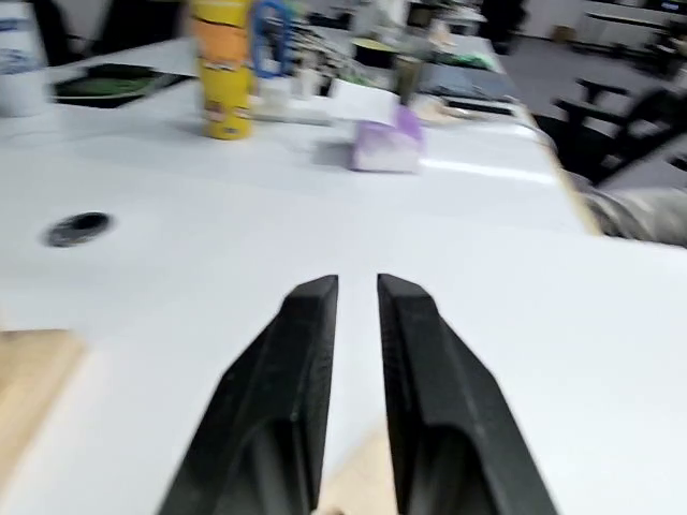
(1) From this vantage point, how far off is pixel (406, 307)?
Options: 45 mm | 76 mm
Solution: 76 mm
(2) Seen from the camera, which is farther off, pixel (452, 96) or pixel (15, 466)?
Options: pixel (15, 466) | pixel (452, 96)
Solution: pixel (452, 96)
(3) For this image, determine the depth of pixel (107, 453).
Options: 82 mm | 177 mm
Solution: 177 mm
